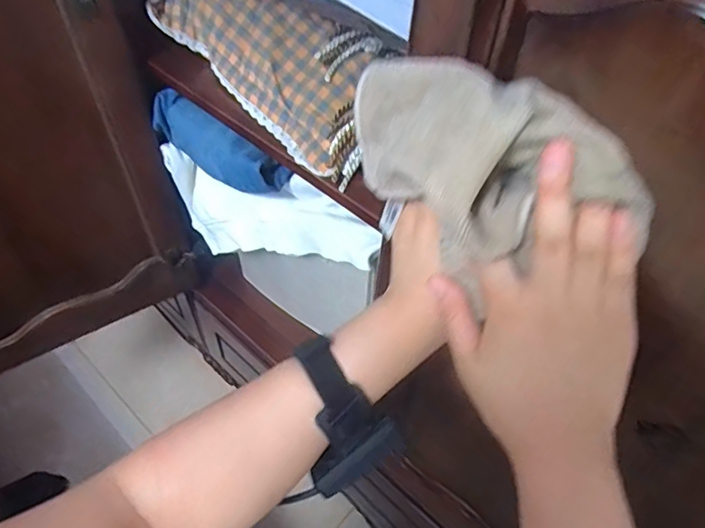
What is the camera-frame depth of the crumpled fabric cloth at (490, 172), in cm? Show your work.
Opposite edges: (367, 187), (647, 187)
Real size across the line of sight ≈ 15.9 cm
Size in pixels = 647 - 367 = 280 px
Focal length ≈ 530 px
Depth = focal length × real size / size in pixels = 530 × 15.9 / 280 = 30.1 cm
